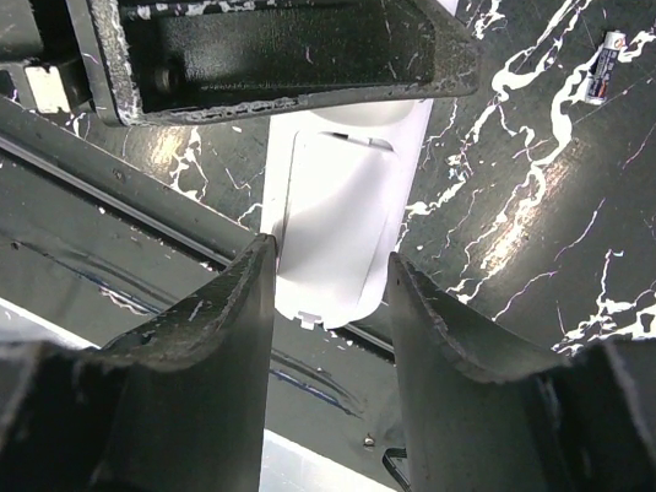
The approach-axis offset between the TCP and the battery is 166 mm.
The arm's lateral step to align the jaws with the battery is 160 mm to the right.
